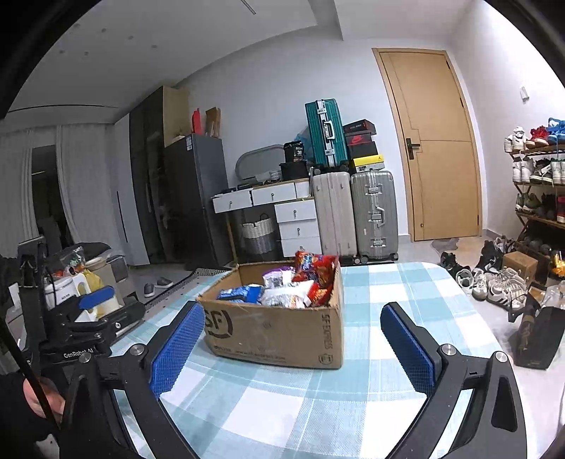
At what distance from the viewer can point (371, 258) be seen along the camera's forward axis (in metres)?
1.698

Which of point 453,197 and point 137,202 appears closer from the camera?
point 453,197

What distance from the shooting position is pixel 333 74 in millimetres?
1737

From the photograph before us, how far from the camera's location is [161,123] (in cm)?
190.5

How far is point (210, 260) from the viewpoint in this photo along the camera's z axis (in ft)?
7.028

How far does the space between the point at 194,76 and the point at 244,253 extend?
101.77 inches

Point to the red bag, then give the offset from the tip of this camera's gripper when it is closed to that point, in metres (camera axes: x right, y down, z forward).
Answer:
(315, 270), offset (0.032, 0.000, 0.186)

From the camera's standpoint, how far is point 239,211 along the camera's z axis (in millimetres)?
2339

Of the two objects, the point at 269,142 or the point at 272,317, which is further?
the point at 269,142

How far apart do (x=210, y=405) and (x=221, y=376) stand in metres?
0.055

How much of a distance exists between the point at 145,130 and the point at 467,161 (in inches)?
149.18

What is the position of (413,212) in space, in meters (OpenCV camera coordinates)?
(1.219, -0.332, 1.944)

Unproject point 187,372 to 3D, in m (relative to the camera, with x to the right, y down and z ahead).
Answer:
(-0.162, 0.196, 0.263)

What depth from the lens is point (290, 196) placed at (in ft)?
5.852

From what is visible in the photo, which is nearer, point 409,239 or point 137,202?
point 409,239

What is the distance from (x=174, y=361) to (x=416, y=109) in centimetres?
247.7

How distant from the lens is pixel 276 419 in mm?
184

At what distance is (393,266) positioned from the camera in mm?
528
